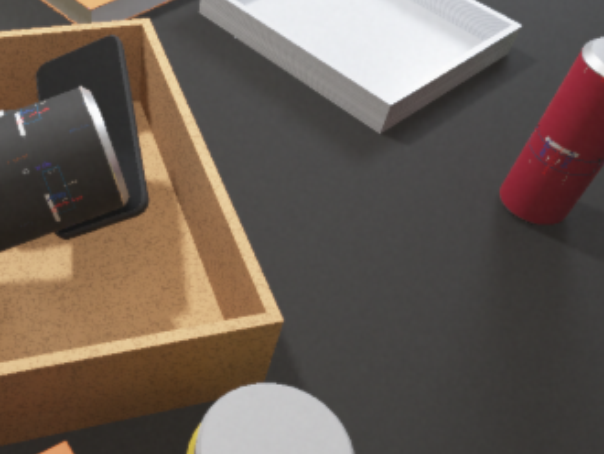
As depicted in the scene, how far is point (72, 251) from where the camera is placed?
0.477 metres

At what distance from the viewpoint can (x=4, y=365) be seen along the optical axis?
327 millimetres

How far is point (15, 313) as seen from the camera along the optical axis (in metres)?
0.432

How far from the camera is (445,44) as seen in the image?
0.749 metres

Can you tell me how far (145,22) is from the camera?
556 mm

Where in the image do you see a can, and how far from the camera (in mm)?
(19, 176), 369 mm

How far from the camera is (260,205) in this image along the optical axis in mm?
549

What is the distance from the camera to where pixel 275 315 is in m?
0.385

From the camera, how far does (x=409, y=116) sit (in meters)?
0.663

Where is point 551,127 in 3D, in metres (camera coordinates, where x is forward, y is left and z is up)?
(0.543, -0.169, 0.067)
